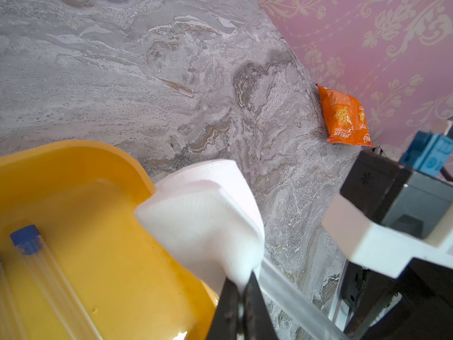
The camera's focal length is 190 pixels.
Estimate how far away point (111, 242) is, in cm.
19.5
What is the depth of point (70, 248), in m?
0.178
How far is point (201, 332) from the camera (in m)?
0.209
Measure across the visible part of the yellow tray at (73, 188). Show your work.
Actual span ≈ 14.7 cm
Opposite edges: (90, 141), (90, 317)
Span in the image = 317 - 141 = 176 px
